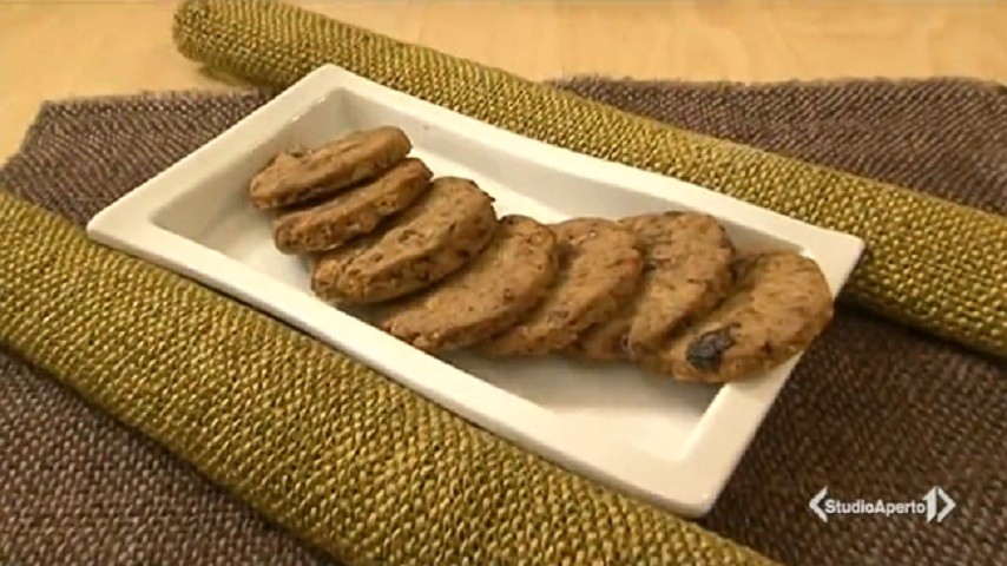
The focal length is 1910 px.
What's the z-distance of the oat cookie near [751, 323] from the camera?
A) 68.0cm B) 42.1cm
A
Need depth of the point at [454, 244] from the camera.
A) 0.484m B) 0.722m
B
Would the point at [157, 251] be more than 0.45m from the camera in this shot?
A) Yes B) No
A
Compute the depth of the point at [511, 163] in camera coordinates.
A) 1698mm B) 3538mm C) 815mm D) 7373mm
C
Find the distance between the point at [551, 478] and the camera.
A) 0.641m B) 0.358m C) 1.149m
A
